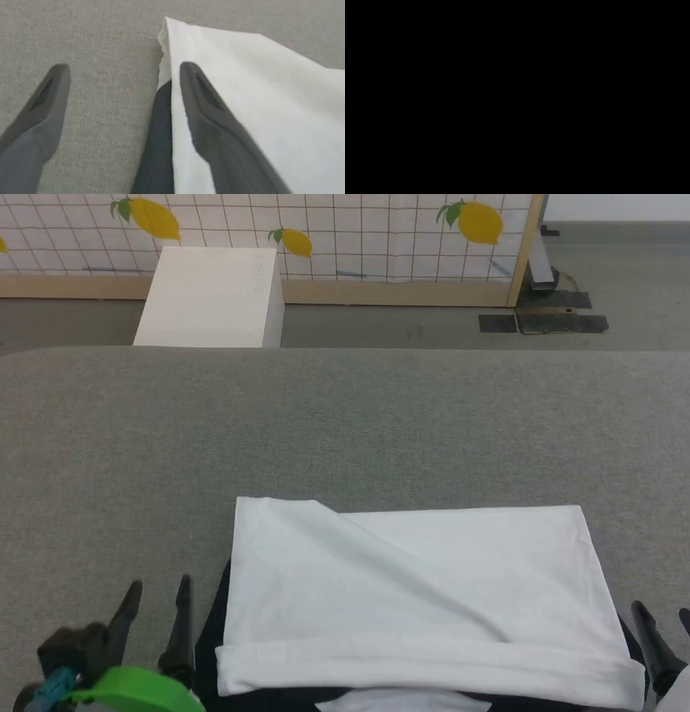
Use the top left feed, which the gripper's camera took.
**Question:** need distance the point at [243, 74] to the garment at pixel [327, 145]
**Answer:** Roughly 71 mm.

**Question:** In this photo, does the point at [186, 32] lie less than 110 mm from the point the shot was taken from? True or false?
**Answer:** False.

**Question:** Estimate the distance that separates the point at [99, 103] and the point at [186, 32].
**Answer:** Roughly 97 mm.

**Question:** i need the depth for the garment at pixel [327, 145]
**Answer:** Roughly 223 mm.

